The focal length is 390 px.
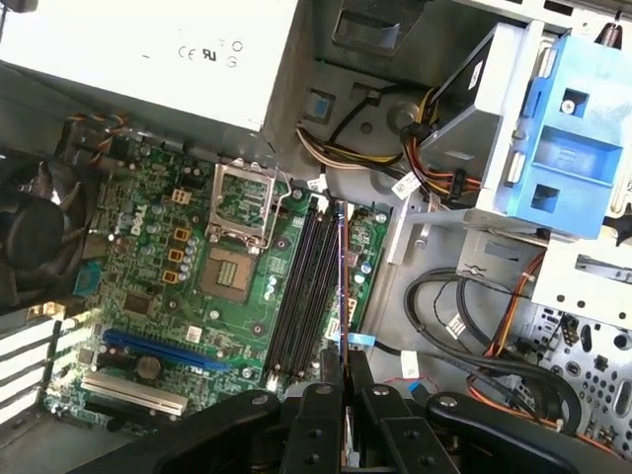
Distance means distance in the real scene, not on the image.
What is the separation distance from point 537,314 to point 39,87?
0.399 meters

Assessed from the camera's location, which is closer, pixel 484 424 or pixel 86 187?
pixel 484 424

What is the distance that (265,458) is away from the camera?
10.1cm

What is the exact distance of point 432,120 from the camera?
28.4 cm

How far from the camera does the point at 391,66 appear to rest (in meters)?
0.294

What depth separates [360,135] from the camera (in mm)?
331

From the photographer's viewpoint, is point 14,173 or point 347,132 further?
point 347,132

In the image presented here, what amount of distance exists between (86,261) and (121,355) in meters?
0.084

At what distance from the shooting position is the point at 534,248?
11.12 inches

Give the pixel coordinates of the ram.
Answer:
(343, 277)

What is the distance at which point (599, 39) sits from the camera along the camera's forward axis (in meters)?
0.172

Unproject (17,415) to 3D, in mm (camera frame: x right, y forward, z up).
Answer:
(-242, 312, -140)

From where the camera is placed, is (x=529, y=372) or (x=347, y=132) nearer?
(x=529, y=372)

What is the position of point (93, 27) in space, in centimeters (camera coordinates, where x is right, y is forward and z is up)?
(-10.4, 18.0, 10.0)

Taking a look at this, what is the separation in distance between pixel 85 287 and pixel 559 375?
1.218 ft

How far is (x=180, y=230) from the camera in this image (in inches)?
12.66

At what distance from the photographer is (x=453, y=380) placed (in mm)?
340

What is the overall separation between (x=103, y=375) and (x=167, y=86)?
0.260 meters
